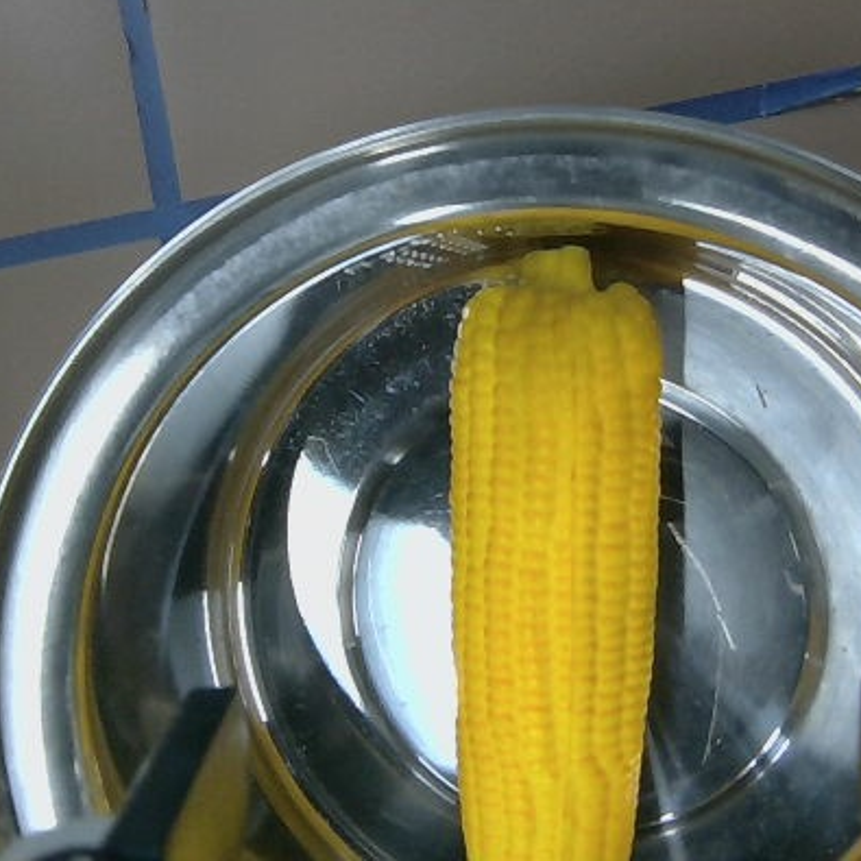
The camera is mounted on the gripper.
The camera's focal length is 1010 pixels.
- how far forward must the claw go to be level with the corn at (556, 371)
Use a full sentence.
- Depth-wise, along the approach, the corn at (556, 371) lies in front of the fingers by 7cm.
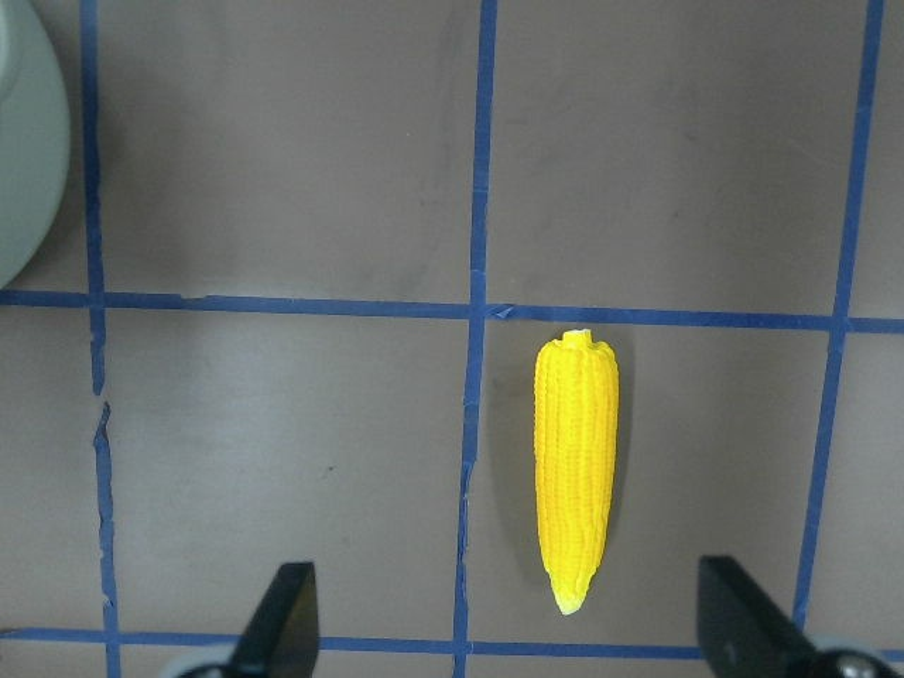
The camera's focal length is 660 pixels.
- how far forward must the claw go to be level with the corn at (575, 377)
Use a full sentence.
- Depth-wise, along the approach, the corn at (575, 377) lies in front of the fingers by 23cm.
